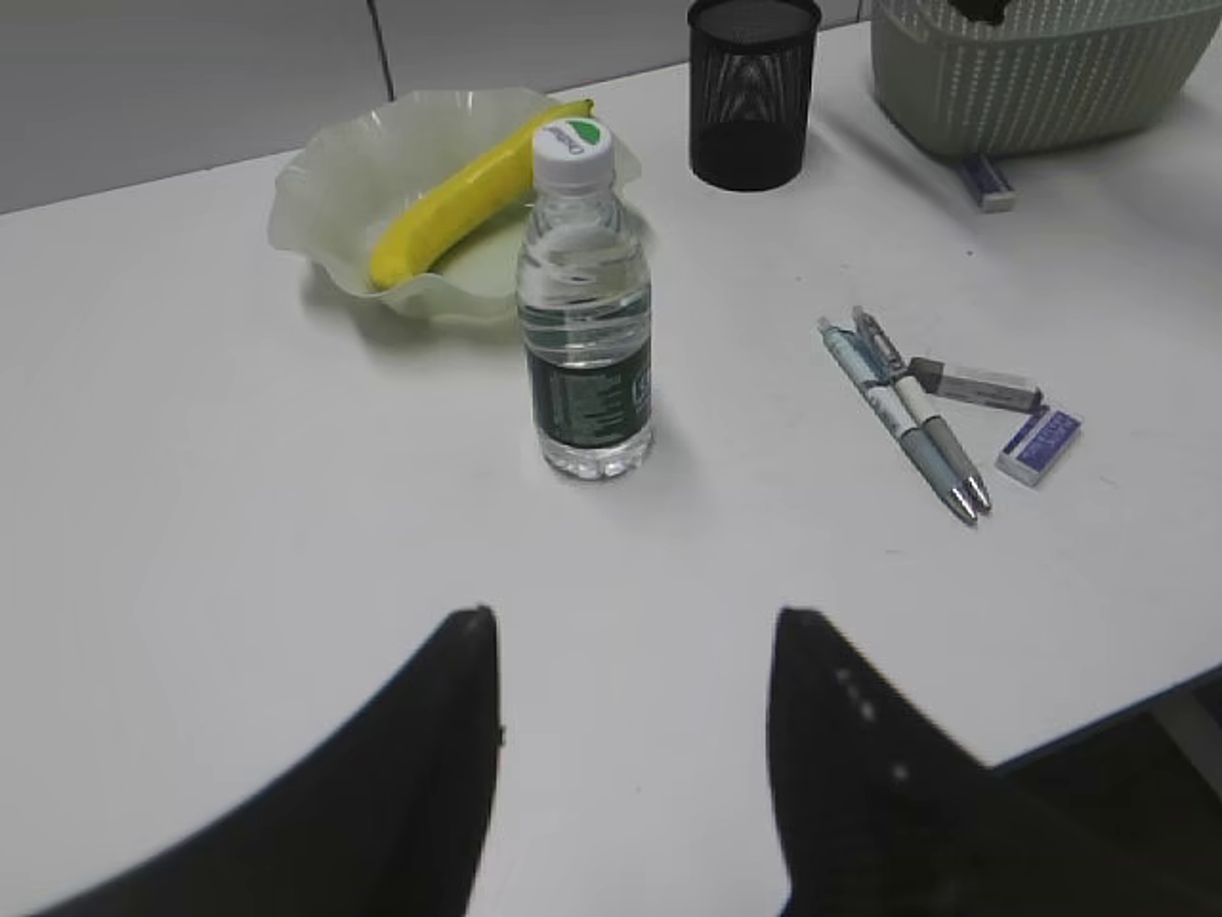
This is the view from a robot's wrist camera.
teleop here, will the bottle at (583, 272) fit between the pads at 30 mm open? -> Nope
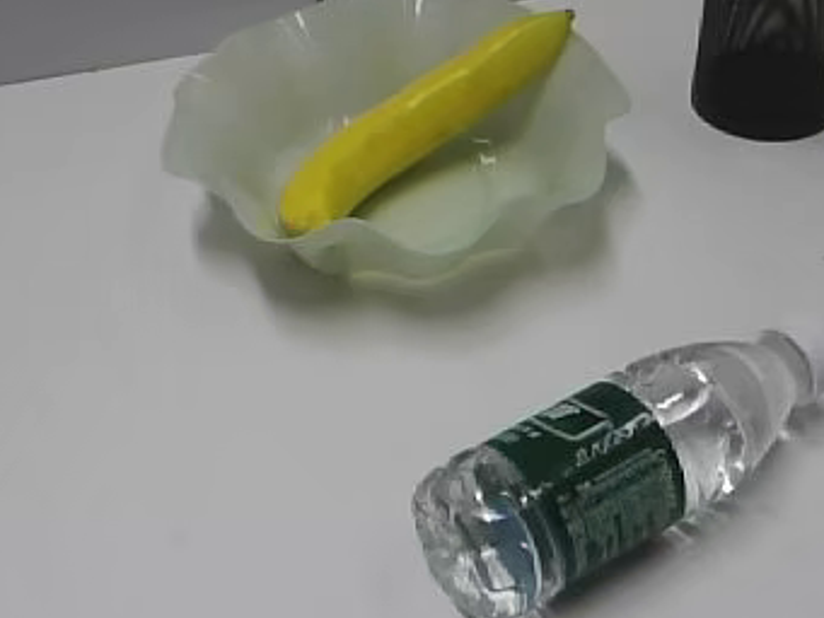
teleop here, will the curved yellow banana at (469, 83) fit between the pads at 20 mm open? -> Nope
